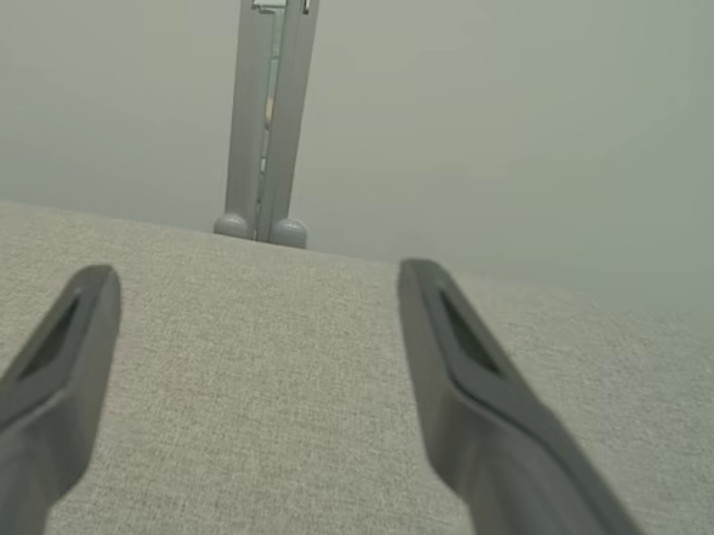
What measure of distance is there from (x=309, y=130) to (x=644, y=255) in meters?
0.38

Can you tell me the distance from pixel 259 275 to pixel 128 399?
0.15 metres

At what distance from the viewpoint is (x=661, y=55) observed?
2.332 ft

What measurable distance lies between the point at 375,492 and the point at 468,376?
0.22m

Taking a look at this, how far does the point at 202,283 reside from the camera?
0.41 m

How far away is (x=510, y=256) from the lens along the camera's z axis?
0.81 meters

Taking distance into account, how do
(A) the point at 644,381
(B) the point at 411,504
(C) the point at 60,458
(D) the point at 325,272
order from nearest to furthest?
(C) the point at 60,458, (B) the point at 411,504, (A) the point at 644,381, (D) the point at 325,272

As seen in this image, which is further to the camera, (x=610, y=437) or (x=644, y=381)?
(x=644, y=381)

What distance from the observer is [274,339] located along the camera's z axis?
0.37 m

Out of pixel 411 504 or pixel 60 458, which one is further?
pixel 411 504

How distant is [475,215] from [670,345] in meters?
0.36

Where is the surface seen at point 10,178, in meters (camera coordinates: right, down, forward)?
(-0.400, -0.102, 0.763)

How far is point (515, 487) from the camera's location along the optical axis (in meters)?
0.08

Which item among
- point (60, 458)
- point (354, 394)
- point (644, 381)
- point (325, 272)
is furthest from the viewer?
point (325, 272)

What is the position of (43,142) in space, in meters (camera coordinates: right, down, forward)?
(-0.351, -0.140, 0.745)

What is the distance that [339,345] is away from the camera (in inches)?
14.73

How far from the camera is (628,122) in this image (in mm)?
742

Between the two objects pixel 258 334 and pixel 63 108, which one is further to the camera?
pixel 63 108

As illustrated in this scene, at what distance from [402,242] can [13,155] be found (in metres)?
0.45

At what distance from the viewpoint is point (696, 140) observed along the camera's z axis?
0.75 metres

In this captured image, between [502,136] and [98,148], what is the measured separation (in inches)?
17.08

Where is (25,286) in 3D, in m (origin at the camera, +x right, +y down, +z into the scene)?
(-0.181, 0.012, 0.364)

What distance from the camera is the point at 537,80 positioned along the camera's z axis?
2.365ft
